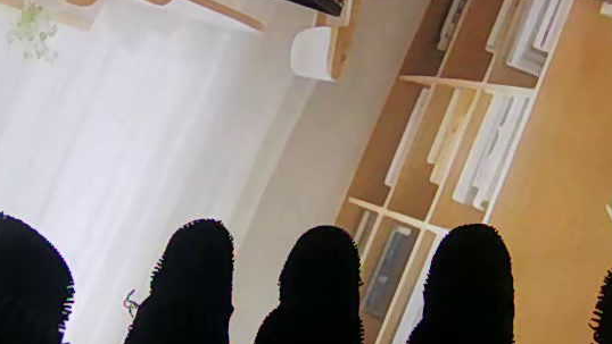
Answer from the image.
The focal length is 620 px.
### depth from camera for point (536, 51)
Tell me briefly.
In camera coordinates, point (536, 51) has a depth of 20.0in.

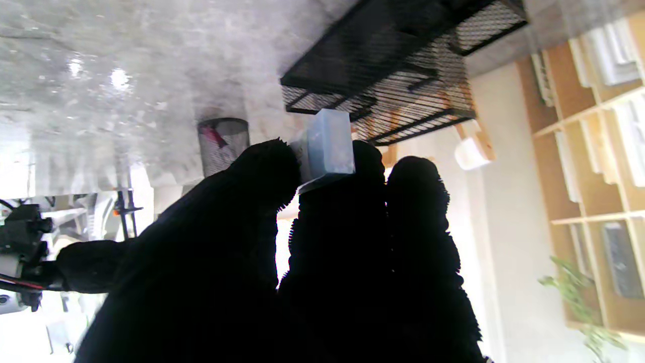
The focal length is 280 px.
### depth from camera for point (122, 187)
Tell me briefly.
In camera coordinates, point (122, 187) has a depth of 33.2in.

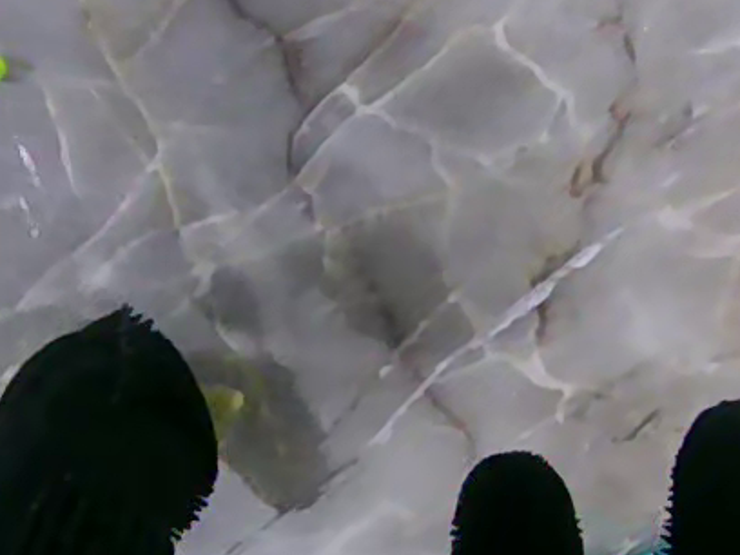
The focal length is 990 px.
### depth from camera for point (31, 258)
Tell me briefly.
In camera coordinates, point (31, 258) has a depth of 4.8in.

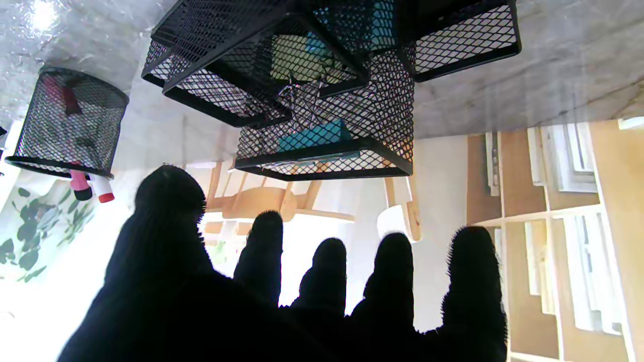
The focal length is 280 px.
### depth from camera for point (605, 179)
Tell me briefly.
In camera coordinates, point (605, 179) has a depth of 9.8in.

